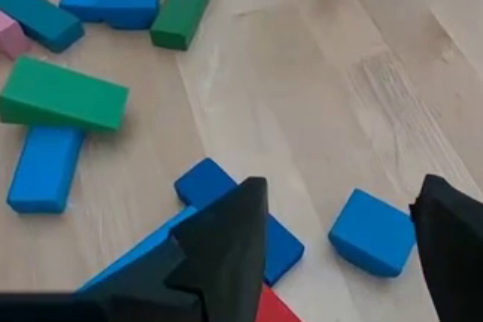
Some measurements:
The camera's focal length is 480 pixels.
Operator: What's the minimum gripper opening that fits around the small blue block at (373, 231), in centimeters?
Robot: 3.9 cm
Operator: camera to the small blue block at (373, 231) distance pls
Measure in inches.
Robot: 9.3 in
